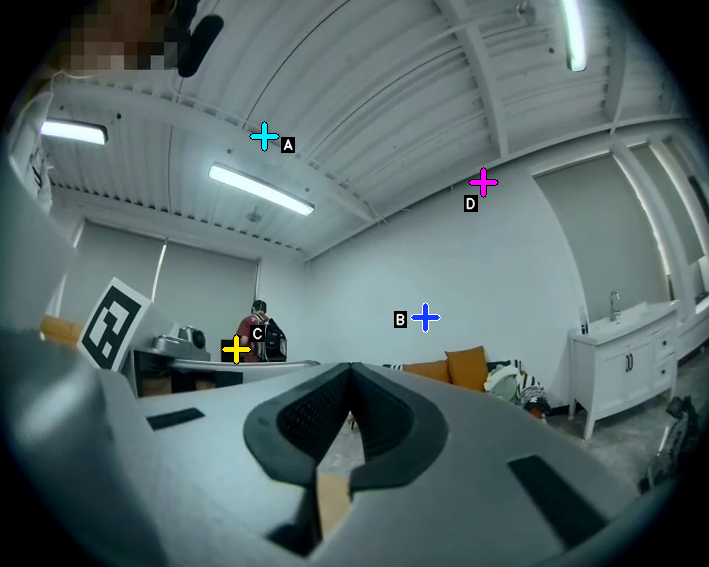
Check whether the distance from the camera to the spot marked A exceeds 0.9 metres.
Yes.
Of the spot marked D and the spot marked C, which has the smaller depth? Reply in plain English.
In the comparison between the spot marked D and the spot marked C, the closer to the camera is the spot marked D.
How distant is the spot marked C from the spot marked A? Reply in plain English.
From the spot marked A to the spot marked C it is 2.57 metres.
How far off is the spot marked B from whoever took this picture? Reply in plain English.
The camera sees the spot marked B at a depth of 1.84 metres.
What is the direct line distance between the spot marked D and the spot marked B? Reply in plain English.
Taking depth into account, the spot marked D and the spot marked B are 1.81 metres apart.
